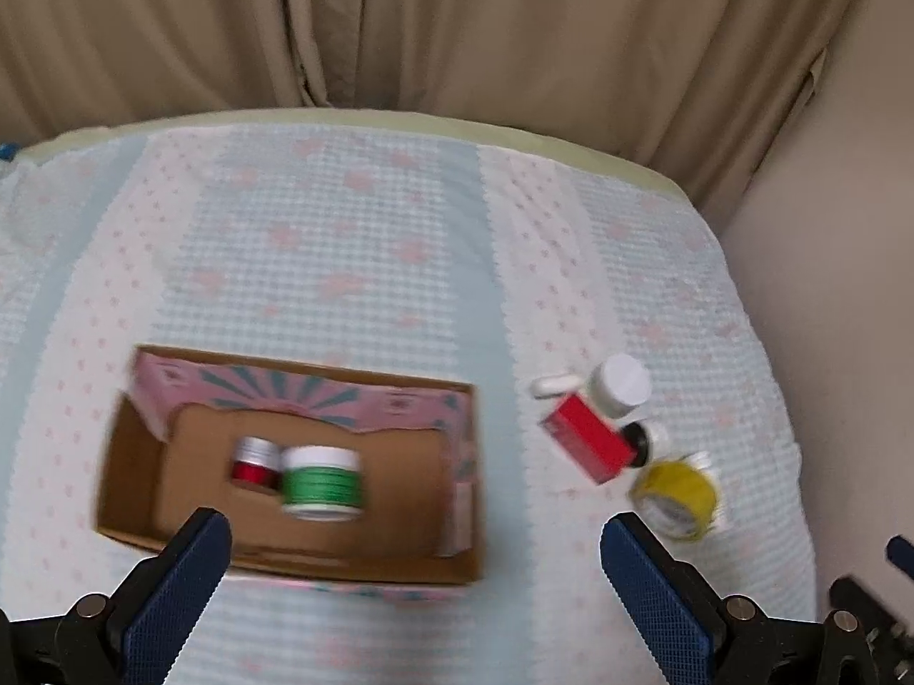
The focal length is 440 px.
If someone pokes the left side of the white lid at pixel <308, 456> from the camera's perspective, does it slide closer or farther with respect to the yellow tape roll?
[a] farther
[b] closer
b
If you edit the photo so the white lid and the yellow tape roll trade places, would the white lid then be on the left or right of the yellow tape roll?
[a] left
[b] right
b
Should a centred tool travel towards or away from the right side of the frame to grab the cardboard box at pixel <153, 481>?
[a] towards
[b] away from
b
